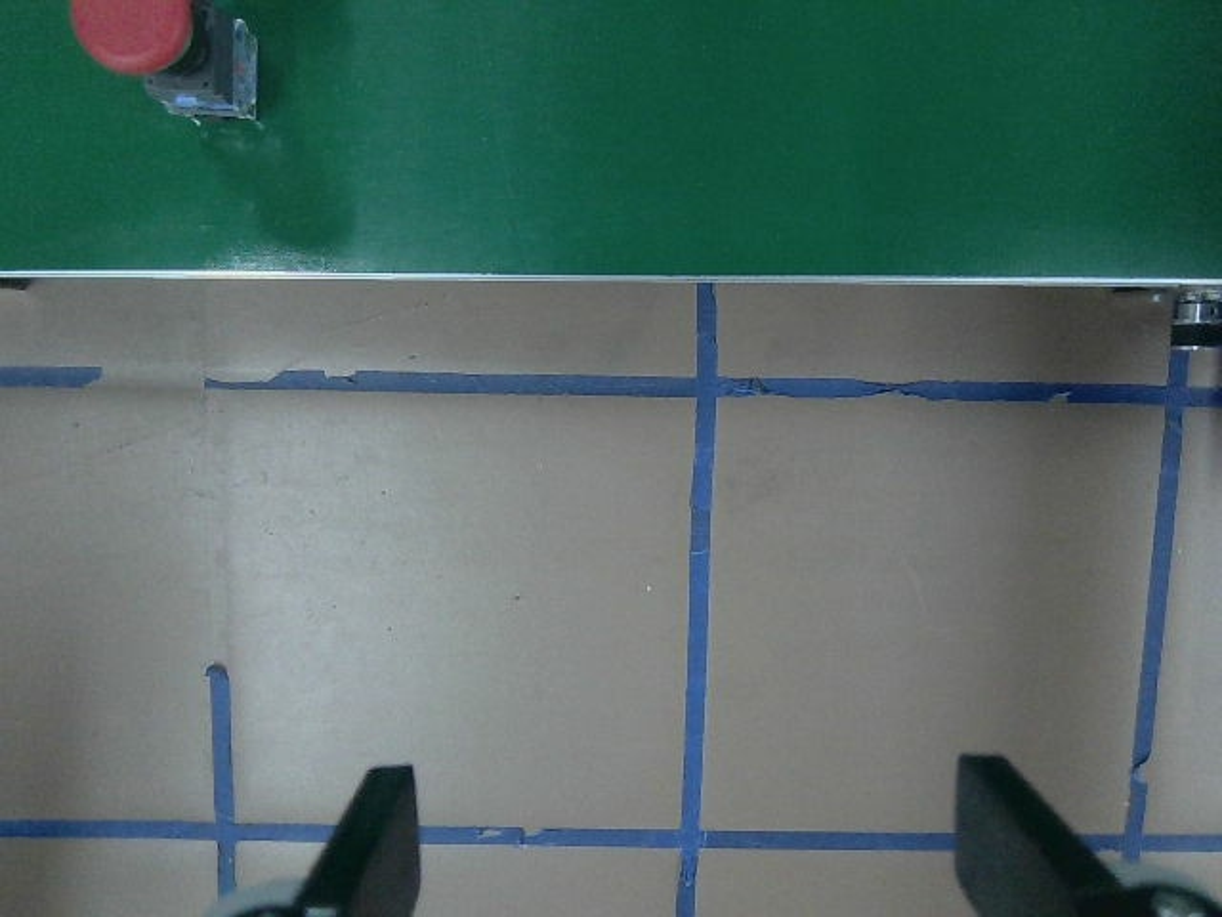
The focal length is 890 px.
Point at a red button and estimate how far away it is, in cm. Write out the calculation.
Location: (134, 37)
Opposite edges: (79, 37), (189, 37)
Span in the image = 189 − 79 = 110 px
Physical span ≈ 3.4 cm
Distance = focal length × physical span / span in the image = 890 × 3.4 / 110 = 27.5 cm
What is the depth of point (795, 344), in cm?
44.1
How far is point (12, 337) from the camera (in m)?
0.438
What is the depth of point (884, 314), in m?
0.440
